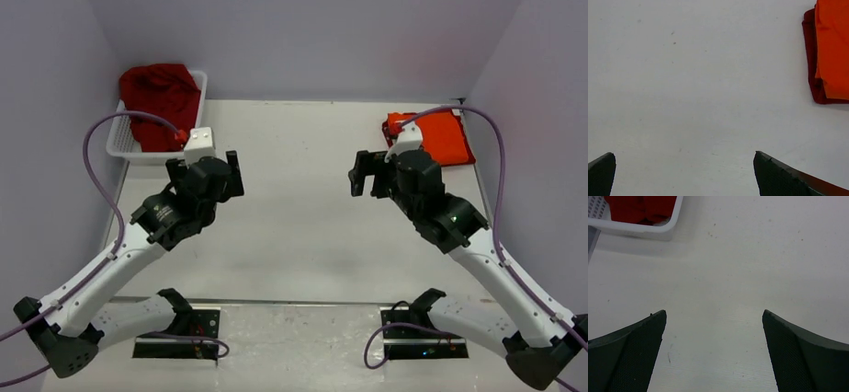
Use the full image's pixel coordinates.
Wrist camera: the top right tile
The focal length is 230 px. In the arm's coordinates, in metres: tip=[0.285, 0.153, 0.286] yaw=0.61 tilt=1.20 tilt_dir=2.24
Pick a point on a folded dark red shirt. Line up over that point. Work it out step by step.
Folded dark red shirt: pixel (809, 55)
Spot straight below the gripper: (711, 183)
Gap right in the picture ≈ 0.195 m
Gap up in the picture ≈ 0.231 m
Picture right, in the arm's axes = (cos(yaw), sin(yaw)) = (cos(0.61), sin(0.61)) = (0.820, 0.573)
Picture up, in the arm's axes = (-sin(yaw), cos(yaw)) = (-0.573, 0.820)
Move = gap right · picture right + gap up · picture up = 0.195 · (0.820, 0.573) + 0.231 · (-0.573, 0.820) = (0.028, 0.301) m
Goal = tip + move = (0.285, 0.153) + (0.028, 0.301) = (0.313, 0.454) m
Distance to move = √(0.028² + 0.301²) = 0.302 m
Lined up already (within 0.02 m)? 0.302 ≥ 0.02, so no
